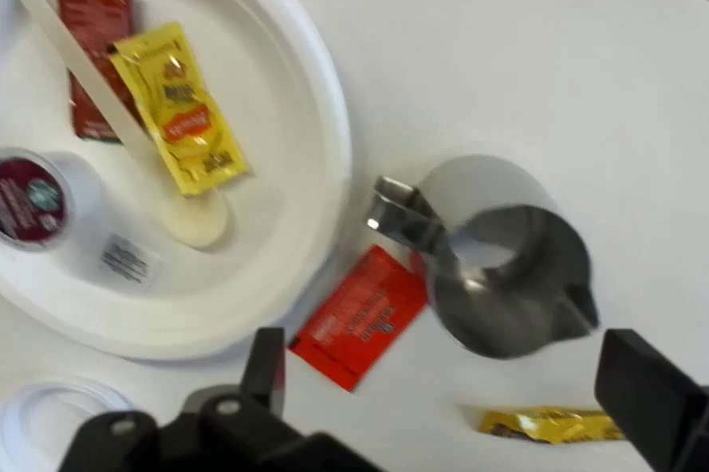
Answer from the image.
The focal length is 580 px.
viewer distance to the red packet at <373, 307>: 33.9 centimeters
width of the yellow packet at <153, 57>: 3.5 centimeters
